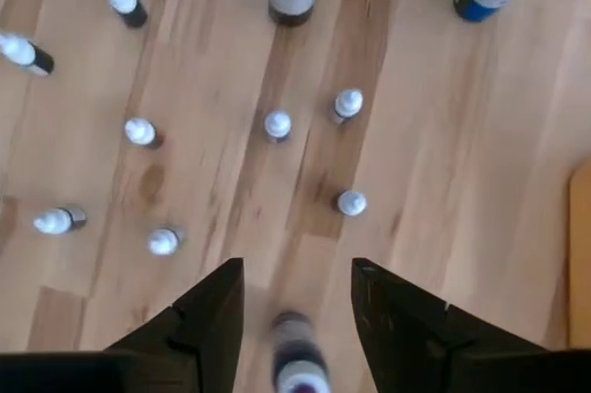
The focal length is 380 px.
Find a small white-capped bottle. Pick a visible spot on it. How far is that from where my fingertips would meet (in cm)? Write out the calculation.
Where the fingertips would meet: pixel (302, 272), depth ≈ 10.9 cm
Small white-capped bottle: pixel (278, 122), depth ≈ 25.0 cm
Forward = object depth − fingertip depth = 25.0 − 10.9 = 14.1 cm
Right of the fingertips ≈ -0.2 cm
Down from the fingertips ≈ -7.6 cm
Straight-line distance = √(forward² + right² + down²) = √(14.1² + (-0.2)² + (-7.6)²) = 16.0 cm
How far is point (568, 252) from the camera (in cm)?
29.3
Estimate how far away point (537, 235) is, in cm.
29.3
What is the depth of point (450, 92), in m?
0.291
